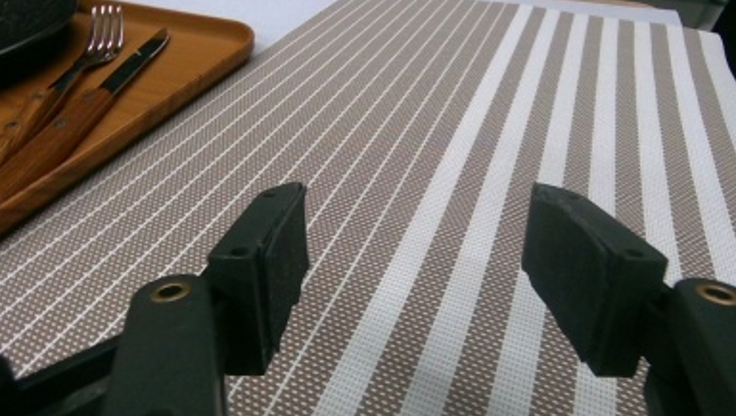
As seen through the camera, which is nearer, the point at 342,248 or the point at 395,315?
the point at 395,315

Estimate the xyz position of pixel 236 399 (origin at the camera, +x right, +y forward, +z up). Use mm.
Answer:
(-38, 121, -55)

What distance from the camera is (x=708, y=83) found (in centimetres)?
25.5

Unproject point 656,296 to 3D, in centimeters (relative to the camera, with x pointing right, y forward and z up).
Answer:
(4.9, 6.9, -1.5)

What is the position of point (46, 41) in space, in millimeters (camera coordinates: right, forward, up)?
(-227, 300, 118)

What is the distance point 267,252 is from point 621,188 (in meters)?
0.175

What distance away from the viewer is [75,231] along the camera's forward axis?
0.564ft

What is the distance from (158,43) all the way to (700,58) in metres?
0.375

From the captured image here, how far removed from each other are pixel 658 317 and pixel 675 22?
0.368m

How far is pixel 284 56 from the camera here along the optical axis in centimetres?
28.5

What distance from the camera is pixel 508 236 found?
166mm

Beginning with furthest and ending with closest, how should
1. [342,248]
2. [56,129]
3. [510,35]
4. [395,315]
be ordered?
[510,35] → [56,129] → [342,248] → [395,315]

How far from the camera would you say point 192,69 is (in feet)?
0.868

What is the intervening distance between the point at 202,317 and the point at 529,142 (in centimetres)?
19.1

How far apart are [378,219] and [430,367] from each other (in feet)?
0.214

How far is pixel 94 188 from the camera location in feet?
0.624

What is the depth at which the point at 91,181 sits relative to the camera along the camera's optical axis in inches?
7.65

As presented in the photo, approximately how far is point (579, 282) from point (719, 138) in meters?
0.207

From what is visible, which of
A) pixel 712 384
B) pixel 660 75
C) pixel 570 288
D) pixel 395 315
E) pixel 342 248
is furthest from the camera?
pixel 660 75

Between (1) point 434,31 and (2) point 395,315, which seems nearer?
(2) point 395,315

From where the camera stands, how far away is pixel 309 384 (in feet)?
0.408

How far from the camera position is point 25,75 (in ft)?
0.865

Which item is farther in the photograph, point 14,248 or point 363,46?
point 363,46
